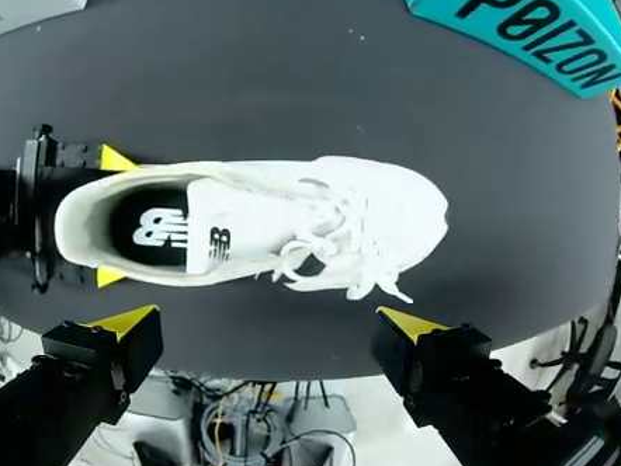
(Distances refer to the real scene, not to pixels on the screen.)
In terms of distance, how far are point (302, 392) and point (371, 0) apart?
3.589 ft

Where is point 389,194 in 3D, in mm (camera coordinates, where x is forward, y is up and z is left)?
(205, 26, -57)

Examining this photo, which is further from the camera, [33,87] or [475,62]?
[475,62]

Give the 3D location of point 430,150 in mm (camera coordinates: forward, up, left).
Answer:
(278, 80, -124)

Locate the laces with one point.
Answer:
(329, 235)

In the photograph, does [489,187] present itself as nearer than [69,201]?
No

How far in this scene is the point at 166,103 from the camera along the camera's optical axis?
0.230 m

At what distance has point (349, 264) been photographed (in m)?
0.208

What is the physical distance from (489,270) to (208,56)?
15.06 inches

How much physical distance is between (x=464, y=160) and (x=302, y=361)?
26.8 centimetres

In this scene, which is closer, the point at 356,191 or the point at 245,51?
the point at 356,191

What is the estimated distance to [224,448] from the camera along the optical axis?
0.809 meters

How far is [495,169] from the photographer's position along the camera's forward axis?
0.296 metres

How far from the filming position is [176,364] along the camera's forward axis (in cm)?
26.0

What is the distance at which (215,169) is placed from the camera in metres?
0.148

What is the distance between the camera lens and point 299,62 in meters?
0.246

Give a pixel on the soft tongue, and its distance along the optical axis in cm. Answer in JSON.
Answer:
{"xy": [224, 240], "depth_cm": 14.1}

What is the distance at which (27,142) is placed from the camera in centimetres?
14.4

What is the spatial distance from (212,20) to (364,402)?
4.706ft
